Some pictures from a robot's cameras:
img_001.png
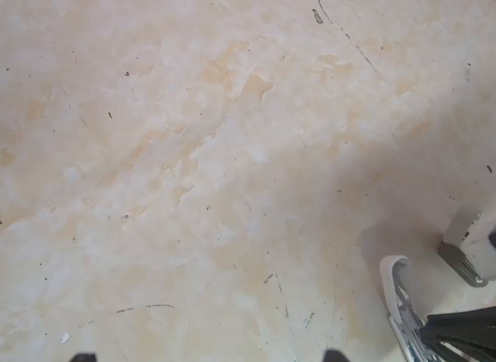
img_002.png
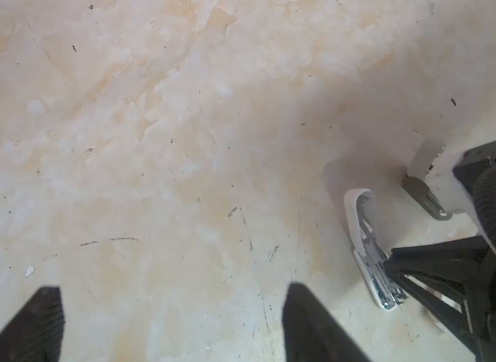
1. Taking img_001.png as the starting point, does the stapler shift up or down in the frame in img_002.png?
up
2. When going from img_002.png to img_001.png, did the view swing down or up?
up
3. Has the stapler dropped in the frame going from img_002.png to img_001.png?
yes
